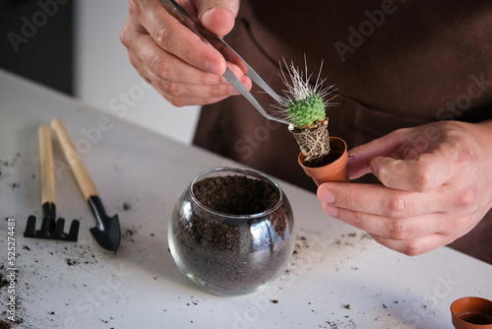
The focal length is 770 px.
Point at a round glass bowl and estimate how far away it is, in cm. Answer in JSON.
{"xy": [232, 230], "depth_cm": 47.2}
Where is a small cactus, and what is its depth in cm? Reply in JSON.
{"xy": [307, 113], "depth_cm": 47.4}
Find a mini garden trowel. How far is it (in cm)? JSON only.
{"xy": [89, 192], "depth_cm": 57.2}
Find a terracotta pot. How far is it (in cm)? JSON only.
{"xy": [332, 164], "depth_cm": 47.4}
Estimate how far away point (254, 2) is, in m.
0.662
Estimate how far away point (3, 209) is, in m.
0.552
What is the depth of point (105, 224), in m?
0.549
